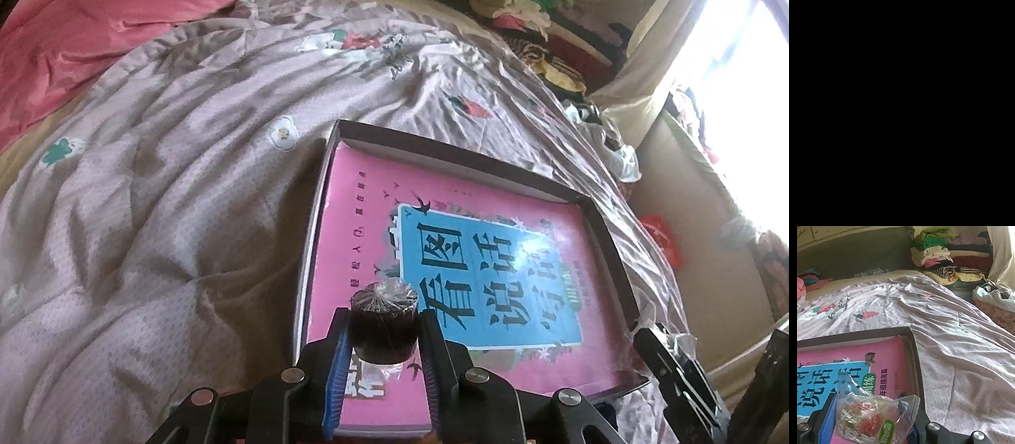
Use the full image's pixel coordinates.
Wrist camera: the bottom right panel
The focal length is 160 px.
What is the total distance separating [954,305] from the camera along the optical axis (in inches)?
17.81

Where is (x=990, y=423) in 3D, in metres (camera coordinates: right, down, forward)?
(0.108, 0.096, 0.147)

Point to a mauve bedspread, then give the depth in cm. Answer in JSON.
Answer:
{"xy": [972, 361], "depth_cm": 21.2}

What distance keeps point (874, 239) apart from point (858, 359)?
196.3cm

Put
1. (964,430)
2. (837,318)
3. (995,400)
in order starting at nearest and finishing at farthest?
(964,430), (995,400), (837,318)

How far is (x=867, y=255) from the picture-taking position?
5.848 ft

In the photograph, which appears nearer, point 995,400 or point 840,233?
point 995,400

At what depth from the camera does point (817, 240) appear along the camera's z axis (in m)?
1.69

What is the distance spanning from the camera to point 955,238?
4.693ft

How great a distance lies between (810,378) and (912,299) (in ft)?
1.44

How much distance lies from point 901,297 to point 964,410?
496 mm

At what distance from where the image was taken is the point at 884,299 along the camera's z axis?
60.5 cm

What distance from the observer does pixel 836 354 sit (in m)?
0.27

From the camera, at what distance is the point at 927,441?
6.7 cm

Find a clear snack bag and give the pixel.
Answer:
(873, 423)

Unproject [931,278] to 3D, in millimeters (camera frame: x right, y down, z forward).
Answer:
(266, -540, 1420)

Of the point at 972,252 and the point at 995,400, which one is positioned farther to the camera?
the point at 972,252

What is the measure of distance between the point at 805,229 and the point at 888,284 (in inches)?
78.02

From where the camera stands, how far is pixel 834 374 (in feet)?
0.73
